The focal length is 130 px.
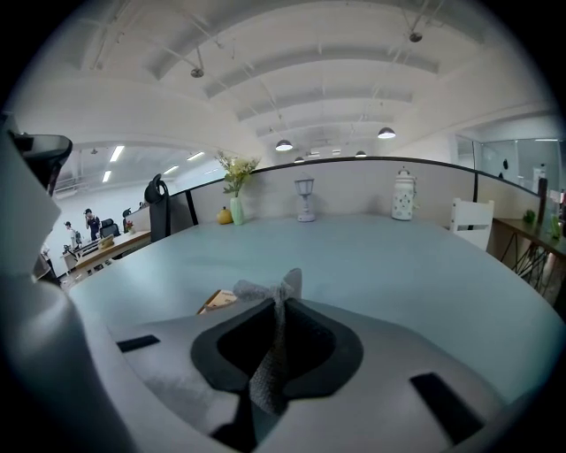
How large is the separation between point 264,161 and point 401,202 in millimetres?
5986

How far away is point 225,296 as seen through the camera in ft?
0.49

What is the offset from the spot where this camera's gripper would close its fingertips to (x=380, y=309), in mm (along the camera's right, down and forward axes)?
(124, 42, 19)

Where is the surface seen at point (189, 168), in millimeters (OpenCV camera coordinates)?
(-4245, -2816, 5004)

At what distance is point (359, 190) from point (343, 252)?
40.2 cm

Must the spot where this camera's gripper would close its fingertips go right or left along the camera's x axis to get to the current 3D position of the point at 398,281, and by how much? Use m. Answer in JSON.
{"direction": "right", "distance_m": 0.181}

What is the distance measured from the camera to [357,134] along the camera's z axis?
4174 mm

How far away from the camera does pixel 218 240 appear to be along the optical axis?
1.397 ft

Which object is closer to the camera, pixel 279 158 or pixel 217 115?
pixel 217 115

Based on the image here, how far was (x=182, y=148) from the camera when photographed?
86.20 inches

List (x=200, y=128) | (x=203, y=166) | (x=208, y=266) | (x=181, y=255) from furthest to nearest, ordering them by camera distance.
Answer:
(x=203, y=166) > (x=200, y=128) > (x=181, y=255) > (x=208, y=266)

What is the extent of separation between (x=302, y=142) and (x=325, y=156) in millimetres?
1122

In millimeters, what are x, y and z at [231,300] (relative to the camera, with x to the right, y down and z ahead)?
(-64, 86, 148)

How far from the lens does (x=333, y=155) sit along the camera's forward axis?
487.0 cm

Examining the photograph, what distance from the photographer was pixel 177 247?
0.41 m

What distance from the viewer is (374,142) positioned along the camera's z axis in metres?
4.04

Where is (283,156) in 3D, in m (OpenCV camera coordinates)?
(0.006, -3.389, 5.608)

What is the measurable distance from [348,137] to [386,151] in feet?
5.27

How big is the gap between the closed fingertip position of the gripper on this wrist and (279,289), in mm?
5

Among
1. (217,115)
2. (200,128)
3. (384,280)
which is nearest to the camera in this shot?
(384,280)

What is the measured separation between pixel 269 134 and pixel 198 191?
16.902 feet

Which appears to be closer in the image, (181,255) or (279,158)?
(181,255)

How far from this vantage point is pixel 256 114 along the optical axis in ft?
11.09

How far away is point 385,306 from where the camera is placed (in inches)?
5.00

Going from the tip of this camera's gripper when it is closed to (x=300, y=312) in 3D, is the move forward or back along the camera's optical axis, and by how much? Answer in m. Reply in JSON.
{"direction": "back", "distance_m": 0.025}

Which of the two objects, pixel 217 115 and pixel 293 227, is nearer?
pixel 293 227

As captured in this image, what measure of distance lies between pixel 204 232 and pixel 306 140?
5.97 metres
